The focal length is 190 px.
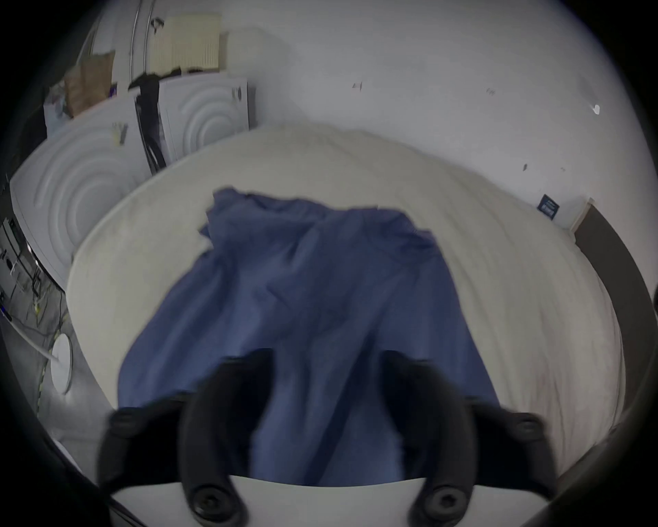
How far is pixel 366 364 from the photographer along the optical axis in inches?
6.07

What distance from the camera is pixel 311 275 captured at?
19.9 cm

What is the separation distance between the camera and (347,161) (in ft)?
1.510

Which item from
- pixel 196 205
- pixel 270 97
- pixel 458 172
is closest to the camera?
pixel 196 205

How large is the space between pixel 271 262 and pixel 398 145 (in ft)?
2.655

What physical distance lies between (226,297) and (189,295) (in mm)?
45

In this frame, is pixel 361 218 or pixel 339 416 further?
pixel 361 218

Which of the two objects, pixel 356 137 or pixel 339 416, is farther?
pixel 356 137

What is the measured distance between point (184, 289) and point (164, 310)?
0.034 meters

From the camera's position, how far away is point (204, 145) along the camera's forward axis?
68.4 cm

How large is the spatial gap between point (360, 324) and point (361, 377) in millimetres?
49

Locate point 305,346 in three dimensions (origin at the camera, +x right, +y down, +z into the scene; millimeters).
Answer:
(-20, 70, 158)

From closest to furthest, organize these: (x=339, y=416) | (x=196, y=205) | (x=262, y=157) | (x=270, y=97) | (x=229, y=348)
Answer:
(x=339, y=416) < (x=229, y=348) < (x=196, y=205) < (x=262, y=157) < (x=270, y=97)

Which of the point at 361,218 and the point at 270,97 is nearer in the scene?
the point at 361,218

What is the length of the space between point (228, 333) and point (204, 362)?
38 mm

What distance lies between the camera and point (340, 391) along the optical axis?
0.135 meters

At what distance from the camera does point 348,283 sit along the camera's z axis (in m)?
0.204

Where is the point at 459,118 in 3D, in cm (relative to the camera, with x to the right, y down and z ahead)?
(63.0, -70.4, 62.5)

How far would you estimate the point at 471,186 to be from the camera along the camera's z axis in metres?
0.529

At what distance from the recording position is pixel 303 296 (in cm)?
18.3

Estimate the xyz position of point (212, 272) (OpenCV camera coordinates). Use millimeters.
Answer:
(-128, 9, 191)

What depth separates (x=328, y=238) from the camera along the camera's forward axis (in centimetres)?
22.9

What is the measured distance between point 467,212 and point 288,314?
44.2 centimetres
